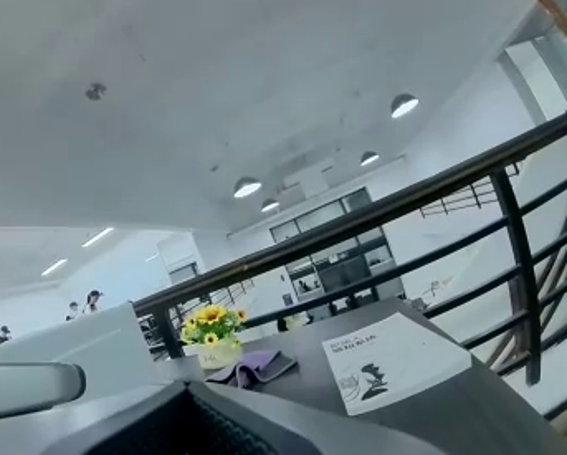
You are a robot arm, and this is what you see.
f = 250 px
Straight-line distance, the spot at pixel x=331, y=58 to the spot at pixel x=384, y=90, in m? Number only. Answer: 1.42
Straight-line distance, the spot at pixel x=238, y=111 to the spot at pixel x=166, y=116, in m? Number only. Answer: 1.18
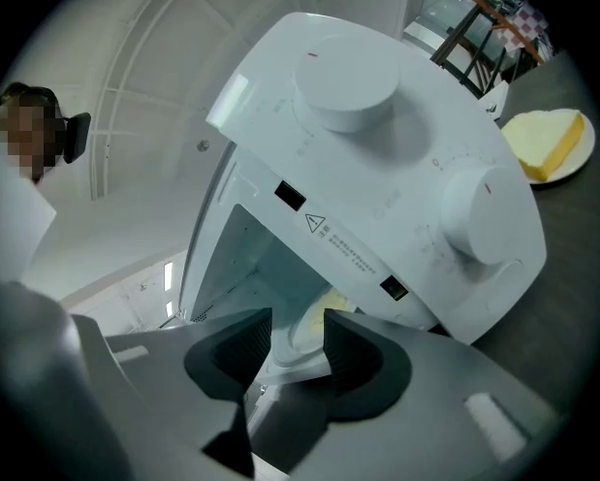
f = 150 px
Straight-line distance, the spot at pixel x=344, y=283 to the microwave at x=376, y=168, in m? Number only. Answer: 0.08
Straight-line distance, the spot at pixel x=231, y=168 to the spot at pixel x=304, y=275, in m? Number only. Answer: 0.35
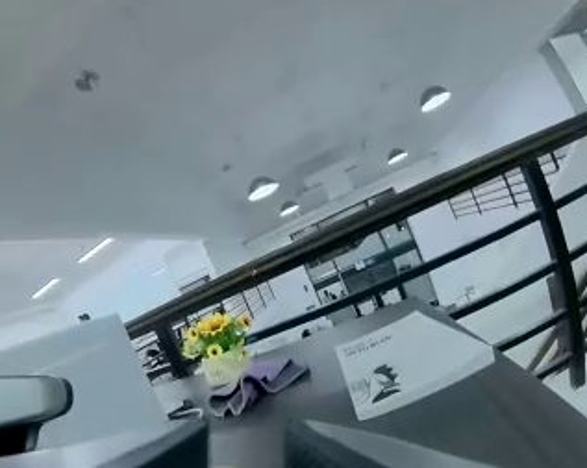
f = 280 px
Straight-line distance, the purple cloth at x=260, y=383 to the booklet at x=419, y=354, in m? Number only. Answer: 0.29
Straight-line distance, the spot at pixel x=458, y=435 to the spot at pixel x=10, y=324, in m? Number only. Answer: 7.16
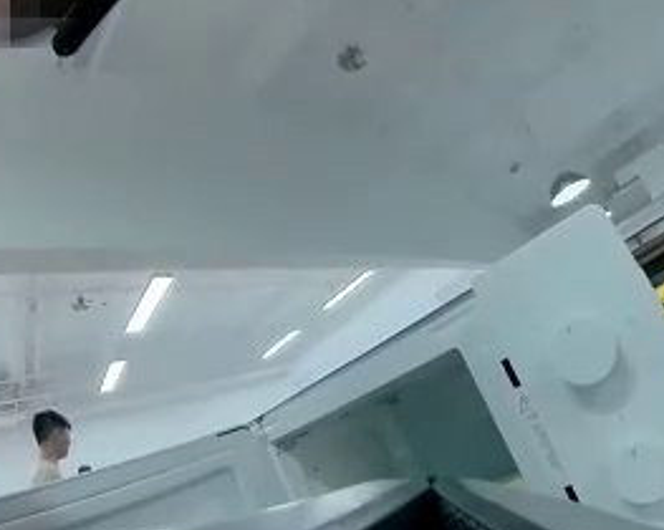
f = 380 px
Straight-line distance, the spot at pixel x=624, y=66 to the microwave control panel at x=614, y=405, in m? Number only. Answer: 5.02
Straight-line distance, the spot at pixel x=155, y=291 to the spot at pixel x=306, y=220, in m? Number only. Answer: 2.06
